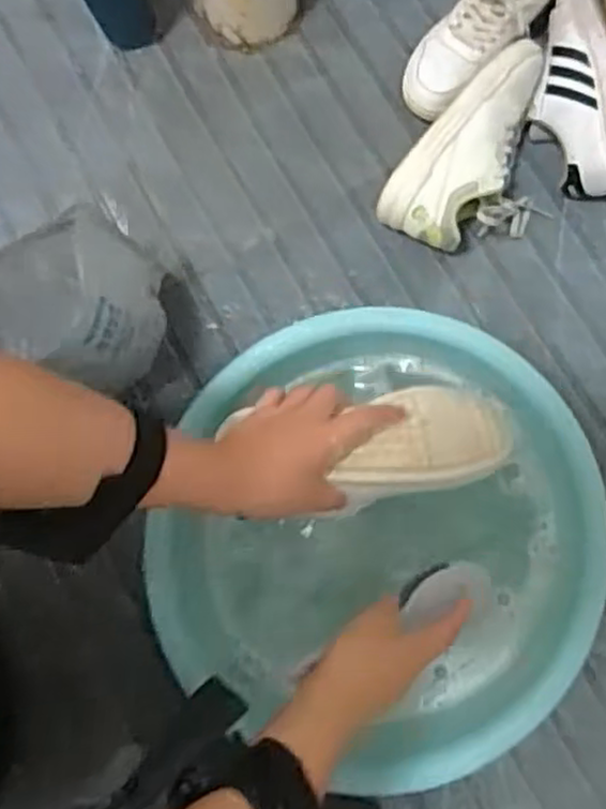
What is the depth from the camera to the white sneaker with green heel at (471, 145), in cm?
79.0
